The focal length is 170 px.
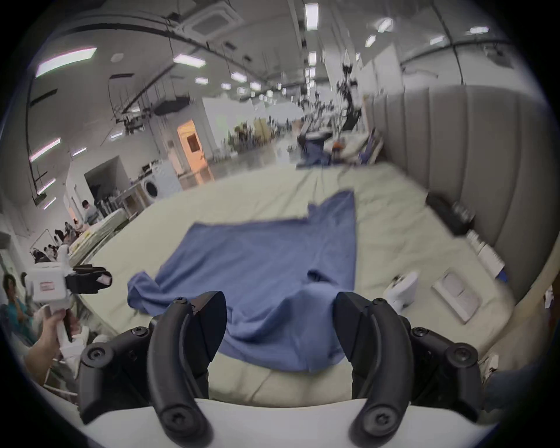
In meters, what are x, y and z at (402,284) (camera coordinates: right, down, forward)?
(0.179, 0.088, 0.188)

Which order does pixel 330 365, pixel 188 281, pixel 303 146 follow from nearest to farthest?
pixel 330 365
pixel 188 281
pixel 303 146

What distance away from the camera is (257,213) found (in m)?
0.556

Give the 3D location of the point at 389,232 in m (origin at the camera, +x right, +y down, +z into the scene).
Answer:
(0.255, 0.018, 0.331)

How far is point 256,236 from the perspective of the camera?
0.447 meters

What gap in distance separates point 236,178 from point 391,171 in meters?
0.918

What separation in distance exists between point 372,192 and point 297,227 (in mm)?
284

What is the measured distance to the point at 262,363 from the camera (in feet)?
0.597

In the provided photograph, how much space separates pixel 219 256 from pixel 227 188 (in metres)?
0.598

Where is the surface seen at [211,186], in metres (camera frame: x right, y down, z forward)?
(-0.481, -0.270, 1.094)

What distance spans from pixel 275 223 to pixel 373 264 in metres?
0.284

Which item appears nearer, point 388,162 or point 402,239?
point 402,239

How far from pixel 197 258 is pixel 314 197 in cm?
41.4

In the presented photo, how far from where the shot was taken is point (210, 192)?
3.145 feet

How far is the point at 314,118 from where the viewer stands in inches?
136.78

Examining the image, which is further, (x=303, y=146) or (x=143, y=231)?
(x=303, y=146)

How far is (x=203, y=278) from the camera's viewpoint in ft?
1.150

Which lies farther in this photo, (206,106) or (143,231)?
(206,106)

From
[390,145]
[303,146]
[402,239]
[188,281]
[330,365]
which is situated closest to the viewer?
[330,365]

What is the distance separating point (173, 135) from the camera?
5.699 m

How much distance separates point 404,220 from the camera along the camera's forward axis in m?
0.345

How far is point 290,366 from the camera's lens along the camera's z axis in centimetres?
16.8

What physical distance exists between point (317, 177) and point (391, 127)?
426 mm
